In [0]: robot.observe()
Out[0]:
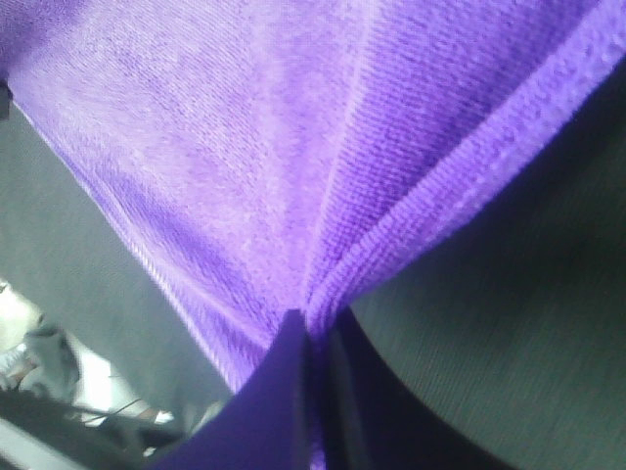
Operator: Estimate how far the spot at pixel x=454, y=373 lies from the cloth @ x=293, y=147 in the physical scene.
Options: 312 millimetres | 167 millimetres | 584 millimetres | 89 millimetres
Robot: 89 millimetres
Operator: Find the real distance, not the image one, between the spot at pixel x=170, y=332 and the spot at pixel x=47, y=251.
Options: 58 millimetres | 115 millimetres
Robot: 115 millimetres
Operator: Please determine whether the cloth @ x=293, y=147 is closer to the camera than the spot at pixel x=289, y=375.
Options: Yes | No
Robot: No
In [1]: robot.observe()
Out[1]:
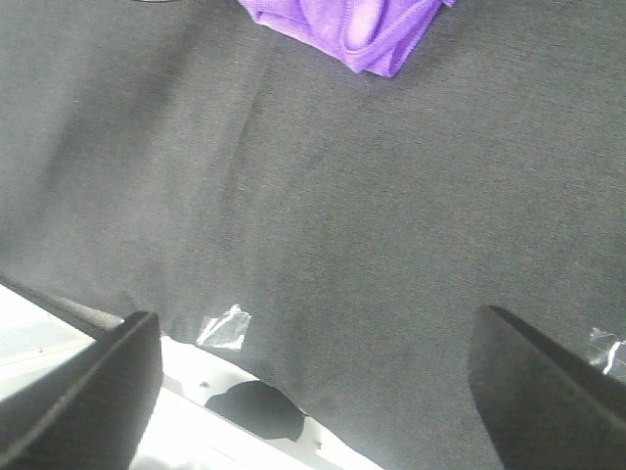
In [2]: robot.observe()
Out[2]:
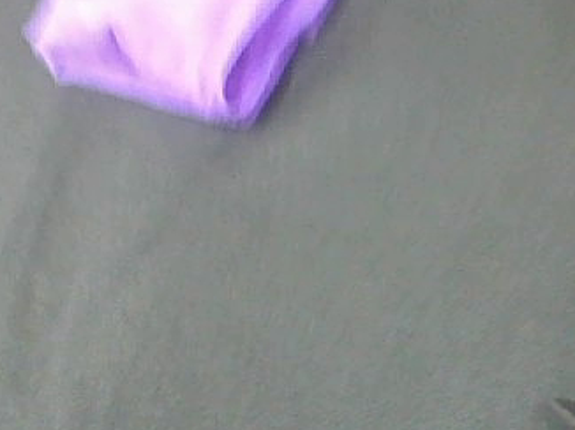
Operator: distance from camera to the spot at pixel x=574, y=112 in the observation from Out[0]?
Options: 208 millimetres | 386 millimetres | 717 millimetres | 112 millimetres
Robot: 112 millimetres
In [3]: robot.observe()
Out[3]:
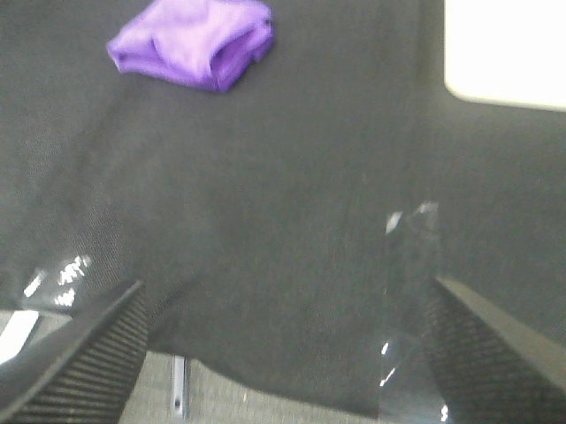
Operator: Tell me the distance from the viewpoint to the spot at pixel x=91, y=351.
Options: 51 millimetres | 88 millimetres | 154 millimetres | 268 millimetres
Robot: 88 millimetres
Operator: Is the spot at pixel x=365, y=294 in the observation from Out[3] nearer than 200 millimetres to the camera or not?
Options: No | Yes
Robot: No
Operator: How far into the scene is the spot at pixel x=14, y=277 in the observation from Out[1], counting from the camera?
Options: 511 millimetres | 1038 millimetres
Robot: 511 millimetres
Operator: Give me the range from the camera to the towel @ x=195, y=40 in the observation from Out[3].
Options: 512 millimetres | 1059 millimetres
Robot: 512 millimetres
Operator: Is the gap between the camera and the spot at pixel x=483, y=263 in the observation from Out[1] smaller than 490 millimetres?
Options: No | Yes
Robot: Yes
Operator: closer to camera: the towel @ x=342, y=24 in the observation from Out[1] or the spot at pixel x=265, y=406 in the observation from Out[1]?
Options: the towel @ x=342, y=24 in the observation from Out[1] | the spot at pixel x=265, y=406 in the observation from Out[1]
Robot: the towel @ x=342, y=24 in the observation from Out[1]
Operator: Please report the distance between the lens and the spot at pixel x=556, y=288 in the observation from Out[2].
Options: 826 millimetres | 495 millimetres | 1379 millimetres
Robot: 495 millimetres
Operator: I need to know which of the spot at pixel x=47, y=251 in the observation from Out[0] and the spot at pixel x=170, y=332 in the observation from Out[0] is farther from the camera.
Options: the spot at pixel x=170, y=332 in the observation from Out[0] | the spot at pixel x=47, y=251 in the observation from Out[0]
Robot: the spot at pixel x=47, y=251 in the observation from Out[0]
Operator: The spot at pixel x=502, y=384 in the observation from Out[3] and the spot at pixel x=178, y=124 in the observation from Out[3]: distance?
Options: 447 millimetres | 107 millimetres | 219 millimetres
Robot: 447 millimetres
